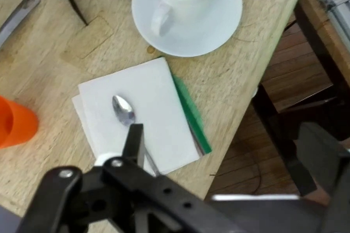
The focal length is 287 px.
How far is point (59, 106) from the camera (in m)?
0.46
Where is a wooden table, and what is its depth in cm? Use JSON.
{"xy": [44, 63], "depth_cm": 47.0}
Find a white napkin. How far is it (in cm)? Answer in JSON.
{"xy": [158, 82], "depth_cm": 44.8}
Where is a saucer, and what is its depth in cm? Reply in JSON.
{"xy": [221, 32], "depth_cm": 44.2}
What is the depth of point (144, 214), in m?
0.09
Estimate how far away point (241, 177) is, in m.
1.31
